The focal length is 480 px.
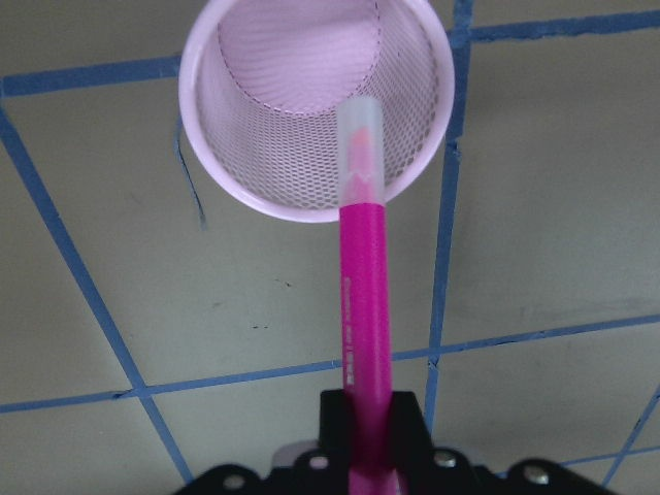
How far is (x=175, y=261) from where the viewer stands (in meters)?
0.311

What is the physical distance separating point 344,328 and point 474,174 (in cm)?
18.5

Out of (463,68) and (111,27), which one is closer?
(111,27)

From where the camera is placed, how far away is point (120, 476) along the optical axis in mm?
459

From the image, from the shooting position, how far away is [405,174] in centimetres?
17.9

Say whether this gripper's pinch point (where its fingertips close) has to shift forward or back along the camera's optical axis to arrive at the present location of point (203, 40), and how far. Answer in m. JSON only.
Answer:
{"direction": "back", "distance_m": 0.018}

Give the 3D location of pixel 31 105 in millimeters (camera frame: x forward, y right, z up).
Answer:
(241, -152, 72)

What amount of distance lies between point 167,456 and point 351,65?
0.389 meters

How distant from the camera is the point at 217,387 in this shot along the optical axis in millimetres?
394

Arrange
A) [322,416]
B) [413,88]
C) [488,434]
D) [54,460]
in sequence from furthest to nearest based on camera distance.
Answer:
[488,434] → [54,460] → [413,88] → [322,416]

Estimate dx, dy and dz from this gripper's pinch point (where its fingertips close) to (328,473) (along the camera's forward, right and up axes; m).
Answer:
(-0.052, -0.013, 0.007)

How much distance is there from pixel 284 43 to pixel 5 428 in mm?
387

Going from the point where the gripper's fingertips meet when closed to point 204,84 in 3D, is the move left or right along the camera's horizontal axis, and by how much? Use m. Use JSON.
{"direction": "left", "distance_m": 0.055}

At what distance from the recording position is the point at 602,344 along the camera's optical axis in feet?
1.381

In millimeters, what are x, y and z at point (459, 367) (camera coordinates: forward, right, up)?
(416, 110, -104)

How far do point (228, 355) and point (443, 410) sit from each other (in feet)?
0.710

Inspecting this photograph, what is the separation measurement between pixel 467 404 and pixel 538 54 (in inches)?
12.64

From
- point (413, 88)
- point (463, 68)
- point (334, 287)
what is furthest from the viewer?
point (334, 287)

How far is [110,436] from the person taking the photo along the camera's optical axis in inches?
16.45

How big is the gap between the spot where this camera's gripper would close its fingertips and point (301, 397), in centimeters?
26.8

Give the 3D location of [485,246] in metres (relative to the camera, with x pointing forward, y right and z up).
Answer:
(0.335, 0.107, 0.000)

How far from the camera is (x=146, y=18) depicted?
22.3 cm

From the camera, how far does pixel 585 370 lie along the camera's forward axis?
44.1 centimetres

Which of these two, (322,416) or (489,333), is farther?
(489,333)

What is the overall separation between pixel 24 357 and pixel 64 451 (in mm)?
127

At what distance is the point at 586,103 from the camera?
276mm

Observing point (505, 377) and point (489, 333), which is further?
point (505, 377)
